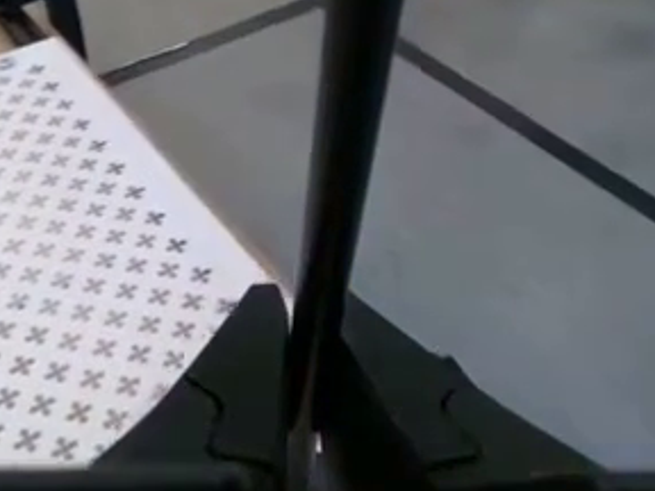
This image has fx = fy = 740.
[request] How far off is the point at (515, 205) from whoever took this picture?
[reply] Roughly 1.728 m
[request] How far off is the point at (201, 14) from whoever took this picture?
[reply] Roughly 2.169 m
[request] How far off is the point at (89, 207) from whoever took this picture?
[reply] Roughly 0.263 m
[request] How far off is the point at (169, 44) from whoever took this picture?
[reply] Roughly 2.048 m
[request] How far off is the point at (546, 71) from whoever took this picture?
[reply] Roughly 2.084 m
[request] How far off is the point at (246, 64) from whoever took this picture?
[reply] Roughly 2.003 m
